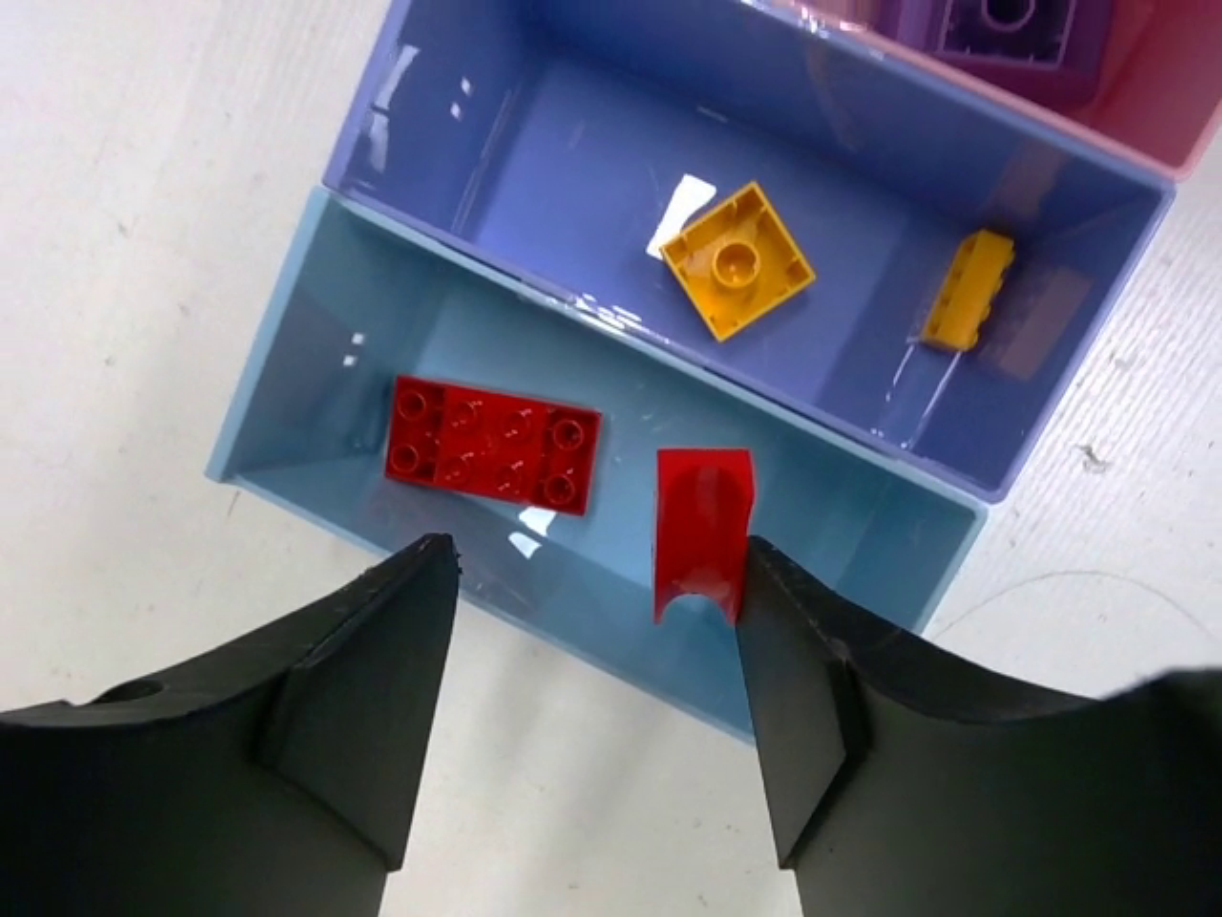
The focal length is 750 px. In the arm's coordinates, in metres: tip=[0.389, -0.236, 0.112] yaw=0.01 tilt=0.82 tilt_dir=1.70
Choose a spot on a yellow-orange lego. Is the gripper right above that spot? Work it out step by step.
Yellow-orange lego: at (736, 262)
Where the gripper would land: (635, 499)
Offset right in the picture: about 0.032 m
Offset up in the picture: about 0.069 m
Picture right, in the arm's axes = (cos(yaw), sin(yaw)) = (cos(0.01), sin(0.01)) = (1.000, 0.010)
Picture up, in the arm's axes = (-sin(yaw), cos(yaw)) = (-0.010, 1.000)
Move = offset right * picture right + offset up * picture up = 0.032 * (1.000, 0.010) + 0.069 * (-0.010, 1.000) = (0.031, 0.069) m
New position = tip + move = (0.389, -0.236) + (0.031, 0.069) = (0.420, -0.167) m
Length of the move = sqrt(0.031^2 + 0.069^2) = 0.076 m
Lined up (within 0.02 m)? 0.076 >= 0.02, so no
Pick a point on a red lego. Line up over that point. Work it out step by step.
Red lego: at (472, 440)
Where the gripper would land: (635, 499)
Offset right in the picture: about -0.046 m
Offset up in the picture: about 0.019 m
Picture right, in the arm's axes = (cos(yaw), sin(yaw)) = (cos(0.01), sin(0.01)) = (1.000, 0.010)
Picture up, in the arm's axes = (-sin(yaw), cos(yaw)) = (-0.010, 1.000)
Move = offset right * picture right + offset up * picture up = -0.046 * (1.000, 0.010) + 0.019 * (-0.010, 1.000) = (-0.046, 0.019) m
New position = tip + move = (0.389, -0.236) + (-0.046, 0.019) = (0.343, -0.217) m
Length of the move = sqrt((-0.046)^2 + 0.019^2) = 0.050 m
Lined up before the move (within 0.02 m)? 0.050 >= 0.02, so no
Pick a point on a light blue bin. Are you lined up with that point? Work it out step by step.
Light blue bin: at (375, 304)
Where the gripper would land: (635, 499)
Offset right in the picture: about -0.068 m
Offset up in the picture: about 0.058 m
Picture right, in the arm's axes = (cos(yaw), sin(yaw)) = (cos(0.01), sin(0.01)) = (1.000, 0.010)
Picture up, in the arm's axes = (-sin(yaw), cos(yaw)) = (-0.010, 1.000)
Move = offset right * picture right + offset up * picture up = -0.068 * (1.000, 0.010) + 0.058 * (-0.010, 1.000) = (-0.069, 0.057) m
New position = tip + move = (0.389, -0.236) + (-0.069, 0.057) = (0.320, -0.179) m
Length of the move = sqrt((-0.069)^2 + 0.057^2) = 0.089 m
Lined up (within 0.02 m)? 0.089 >= 0.02, so no
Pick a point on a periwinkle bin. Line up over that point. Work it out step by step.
Periwinkle bin: at (545, 134)
Where the gripper would land: (635, 499)
Offset right in the picture: about -0.027 m
Offset up in the picture: about 0.112 m
Picture right, in the arm's axes = (cos(yaw), sin(yaw)) = (cos(0.01), sin(0.01)) = (1.000, 0.010)
Picture up, in the arm's axes = (-sin(yaw), cos(yaw)) = (-0.010, 1.000)
Move = offset right * picture right + offset up * picture up = -0.027 * (1.000, 0.010) + 0.112 * (-0.010, 1.000) = (-0.028, 0.112) m
New position = tip + move = (0.389, -0.236) + (-0.028, 0.112) = (0.361, -0.124) m
Length of the move = sqrt((-0.028)^2 + 0.112^2) = 0.115 m
Lined up before the move (within 0.02 m)? 0.115 >= 0.02, so no
